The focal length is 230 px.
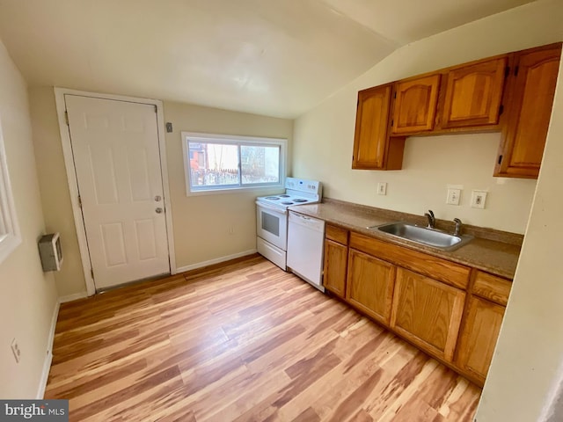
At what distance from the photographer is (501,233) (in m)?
1.74

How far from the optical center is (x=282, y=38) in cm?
184

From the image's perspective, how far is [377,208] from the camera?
2.55 m

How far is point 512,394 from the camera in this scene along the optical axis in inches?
29.4

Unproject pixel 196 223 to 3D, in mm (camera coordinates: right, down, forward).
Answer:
(-1110, 167, 3045)

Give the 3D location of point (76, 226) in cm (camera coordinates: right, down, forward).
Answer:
(-206, 15, 234)

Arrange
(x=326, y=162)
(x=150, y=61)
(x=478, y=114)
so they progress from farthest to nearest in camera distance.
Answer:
(x=326, y=162)
(x=150, y=61)
(x=478, y=114)

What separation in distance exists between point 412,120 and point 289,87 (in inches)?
52.7

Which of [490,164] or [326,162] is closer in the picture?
[490,164]

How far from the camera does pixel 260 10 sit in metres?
1.57

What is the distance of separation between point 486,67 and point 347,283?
76.0 inches

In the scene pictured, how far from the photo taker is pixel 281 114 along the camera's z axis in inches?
131

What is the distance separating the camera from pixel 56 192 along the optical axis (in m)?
2.21

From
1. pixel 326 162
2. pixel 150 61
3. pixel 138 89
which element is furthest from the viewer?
pixel 326 162

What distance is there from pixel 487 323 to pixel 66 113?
3679mm

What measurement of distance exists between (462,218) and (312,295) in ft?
5.18

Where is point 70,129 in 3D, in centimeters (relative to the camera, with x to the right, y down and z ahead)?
(-198, -76, 219)

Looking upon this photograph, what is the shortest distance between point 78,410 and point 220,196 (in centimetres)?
228

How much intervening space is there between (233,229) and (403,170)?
227 centimetres

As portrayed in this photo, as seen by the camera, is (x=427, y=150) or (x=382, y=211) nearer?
(x=427, y=150)

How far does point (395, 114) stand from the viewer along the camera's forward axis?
2.02 metres

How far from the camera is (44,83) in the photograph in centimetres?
202

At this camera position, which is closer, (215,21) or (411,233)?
(215,21)
